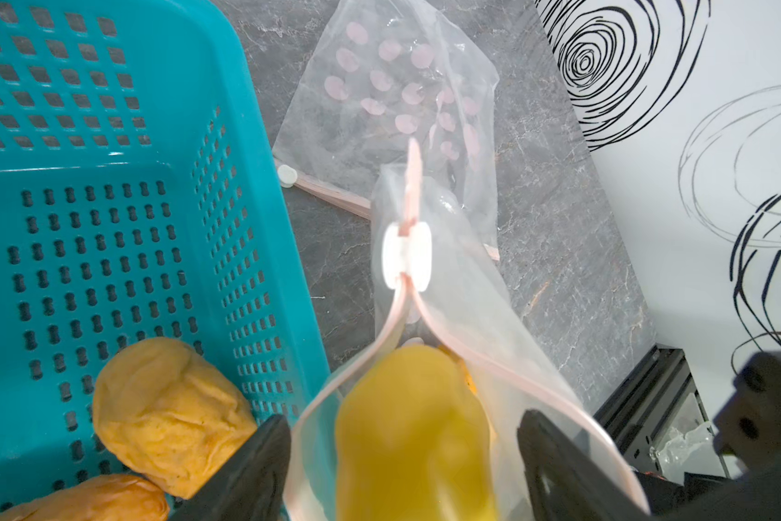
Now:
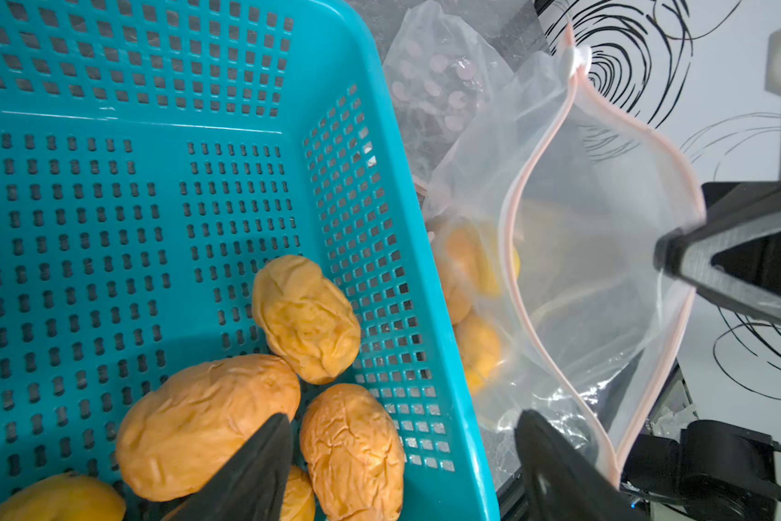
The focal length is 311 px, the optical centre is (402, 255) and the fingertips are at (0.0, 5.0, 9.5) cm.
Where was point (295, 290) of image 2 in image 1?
[132, 404]
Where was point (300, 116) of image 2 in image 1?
[183, 141]
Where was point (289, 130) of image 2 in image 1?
[175, 158]
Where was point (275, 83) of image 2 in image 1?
[129, 105]
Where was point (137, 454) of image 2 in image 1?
out of view
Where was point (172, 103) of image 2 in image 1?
out of view
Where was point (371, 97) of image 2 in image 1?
[231, 121]
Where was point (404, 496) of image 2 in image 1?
out of view
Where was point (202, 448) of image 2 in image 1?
out of view
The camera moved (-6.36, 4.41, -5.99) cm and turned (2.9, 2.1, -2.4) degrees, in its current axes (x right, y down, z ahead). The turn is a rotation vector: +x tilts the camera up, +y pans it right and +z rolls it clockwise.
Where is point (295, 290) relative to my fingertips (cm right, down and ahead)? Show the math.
In image 1: (132, 404)
Lens distortion: small
Without the rotation = (132, 404) rotated by (-2.9, -2.1, 2.4) degrees = (97, 417)
Shift in x = 97 - 295 = -198 px
Pixels from centre = 97 - 402 = -305 px
Depth = (focal length · move right - pixels from centre · move ahead) / shift = (311 · (-6.36) - (-305) · (-5.99)) / (-198) = (-1977.96 - 1826.95) / (-198) = -3804.91 / (-198) = 19.2 cm
Right of the camera ≈ -6.6 cm
Down from the camera ≈ 2.0 cm
From the fingertips = (right, down, depth) - fingertips = (-6.6, 2.0, 19.2) - (0.0, 5.0, 9.5) = (-6.6, -3.0, 9.7) cm
Between the fingers? no
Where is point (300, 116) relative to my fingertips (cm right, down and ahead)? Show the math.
In image 1: (183, 141)
Lens distortion: small
Without the rotation = (183, 141) rotated by (-2.9, -2.1, 2.4) degrees = (174, 146)
Shift in x = 174 - 300 = -126 px
Pixels from centre = 174 - 402 = -228 px
Depth = (focal length · move right - pixels from centre · move ahead) / shift = (311 · (-6.36) - (-228) · (-5.99)) / (-126) = (-1977.96 - 1365.72) / (-126) = -3343.68 / (-126) = 26.5 cm
Right of the camera ≈ -8.8 cm
Down from the camera ≈ -11.1 cm
From the fingertips = (right, down, depth) - fingertips = (-8.8, -11.1, 26.5) - (0.0, 5.0, 9.5) = (-8.8, -16.1, 17.0) cm
Between the fingers? no
